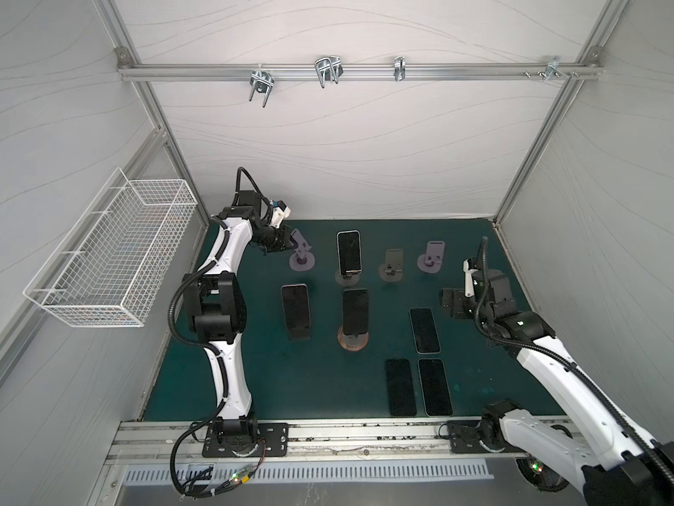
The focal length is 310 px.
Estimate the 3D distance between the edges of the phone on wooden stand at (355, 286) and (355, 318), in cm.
9.2
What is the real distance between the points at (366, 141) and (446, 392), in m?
0.785
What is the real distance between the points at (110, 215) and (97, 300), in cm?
19.7
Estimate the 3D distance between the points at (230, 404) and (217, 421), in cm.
5.5
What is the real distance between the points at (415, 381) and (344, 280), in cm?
38.9
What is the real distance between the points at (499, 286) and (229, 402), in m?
0.584
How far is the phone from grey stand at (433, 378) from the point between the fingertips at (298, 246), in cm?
53.8
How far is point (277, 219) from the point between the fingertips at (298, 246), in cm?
11.2
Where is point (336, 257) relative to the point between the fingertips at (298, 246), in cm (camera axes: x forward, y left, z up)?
3.9, -11.5, -3.5
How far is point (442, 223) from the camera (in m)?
1.266
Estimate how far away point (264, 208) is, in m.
0.867
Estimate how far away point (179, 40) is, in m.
0.799
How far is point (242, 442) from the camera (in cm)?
68.4
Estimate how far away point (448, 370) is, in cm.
85.8
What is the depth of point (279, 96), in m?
0.887
